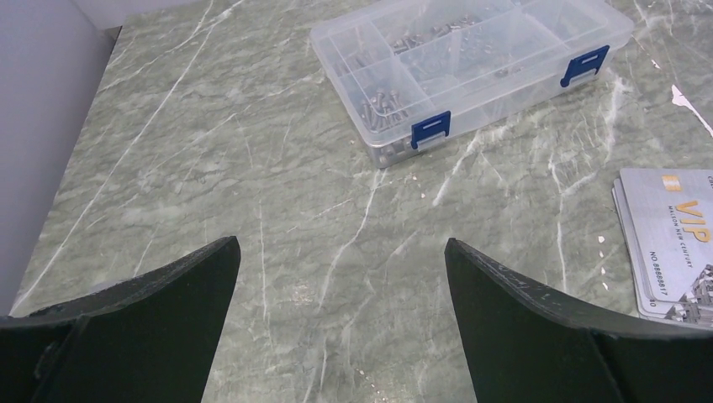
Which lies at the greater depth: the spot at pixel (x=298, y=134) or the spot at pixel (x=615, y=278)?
Depth comparison of the spot at pixel (x=298, y=134) and the spot at pixel (x=615, y=278): the farther is the spot at pixel (x=298, y=134).
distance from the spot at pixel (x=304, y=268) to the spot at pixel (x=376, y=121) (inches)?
Straight-line distance, the spot at pixel (x=304, y=268) to the spot at pixel (x=376, y=121): 4.3 inches.
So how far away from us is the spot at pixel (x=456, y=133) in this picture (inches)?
The camera depth at the spot at pixel (x=456, y=133) is 10.3 inches.
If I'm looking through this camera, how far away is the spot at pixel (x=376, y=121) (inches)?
As far as I can tell, the spot at pixel (x=376, y=121) is 9.5 inches from the camera.
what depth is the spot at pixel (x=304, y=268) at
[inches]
The distance between the lens and the spot at pixel (x=304, y=268) is 9.4 inches.
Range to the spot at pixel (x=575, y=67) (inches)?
The camera's distance to the spot at pixel (x=575, y=67) comes out to 9.5 inches.
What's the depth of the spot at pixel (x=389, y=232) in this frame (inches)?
The distance between the lens and the spot at pixel (x=389, y=232) is 9.6 inches.
